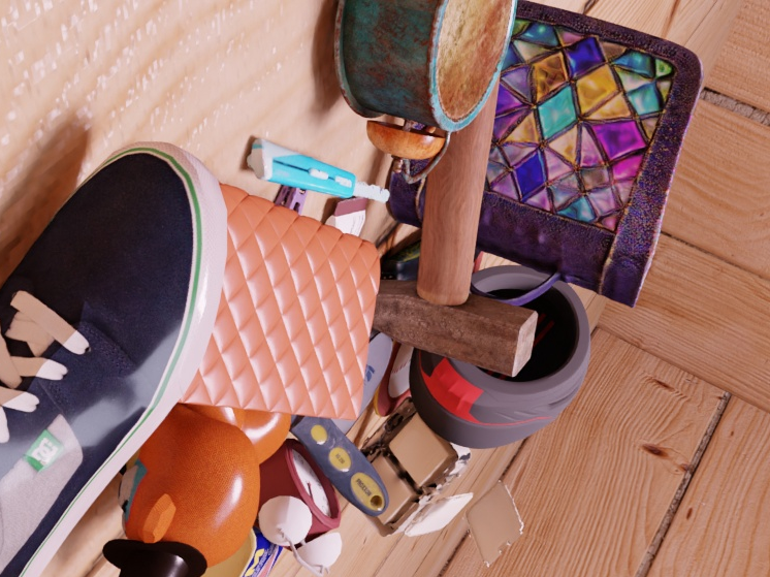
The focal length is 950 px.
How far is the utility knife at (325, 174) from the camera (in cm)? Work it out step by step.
Opposite edges: (250, 148), (387, 200)
Physical size across the line of sight ≈ 9.0 cm
Size in pixels = sqrt((387 - 250)^2 + (200 - 148)^2) = 147 px
Distance from the camera = focal length * physical size / size in pixels = 950 * 9.0 / 147 = 58.2 cm
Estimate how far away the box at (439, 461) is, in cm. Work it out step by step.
Opposite edges: (367, 440), (498, 557)
Physical size across the line of sight ≈ 19.5 cm
Size in pixels = sqrt((498 - 367)^2 + (557 - 440)^2) = 176 px
Distance from the camera = focal length * physical size / size in pixels = 950 * 19.5 / 176 = 105.3 cm
